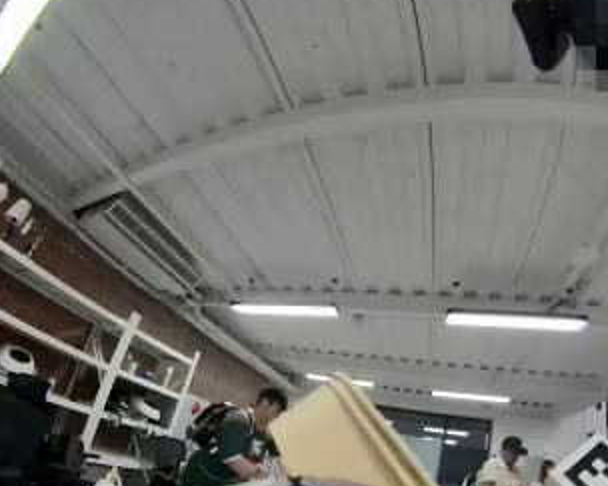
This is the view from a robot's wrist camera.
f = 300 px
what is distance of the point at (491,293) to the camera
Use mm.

about 2512 mm

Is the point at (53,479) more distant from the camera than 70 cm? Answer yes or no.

yes

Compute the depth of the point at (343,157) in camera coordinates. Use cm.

about 195.2 cm

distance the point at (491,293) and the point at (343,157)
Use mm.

about 1815 mm

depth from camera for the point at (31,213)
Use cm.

about 229.2 cm

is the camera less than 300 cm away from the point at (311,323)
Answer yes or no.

no

